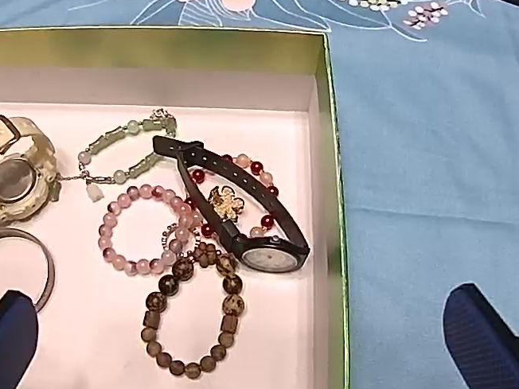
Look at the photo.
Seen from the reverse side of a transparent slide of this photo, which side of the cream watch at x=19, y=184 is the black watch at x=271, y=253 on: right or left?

Left.

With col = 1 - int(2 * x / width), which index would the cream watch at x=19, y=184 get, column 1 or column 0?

Column 1.

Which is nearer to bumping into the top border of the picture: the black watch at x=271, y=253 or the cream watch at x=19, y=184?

The cream watch.

